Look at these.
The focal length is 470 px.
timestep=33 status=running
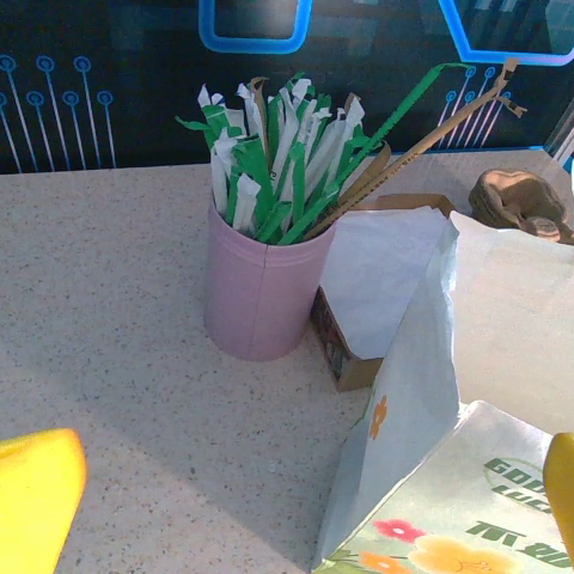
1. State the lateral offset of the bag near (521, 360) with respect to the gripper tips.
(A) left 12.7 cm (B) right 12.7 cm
B
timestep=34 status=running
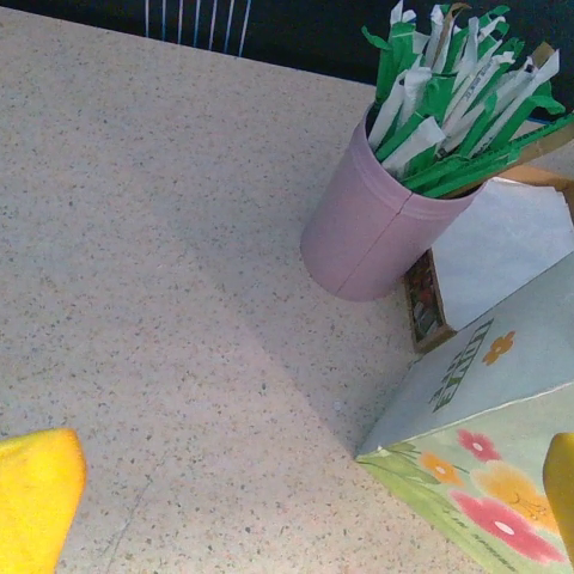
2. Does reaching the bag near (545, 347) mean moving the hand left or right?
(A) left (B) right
B
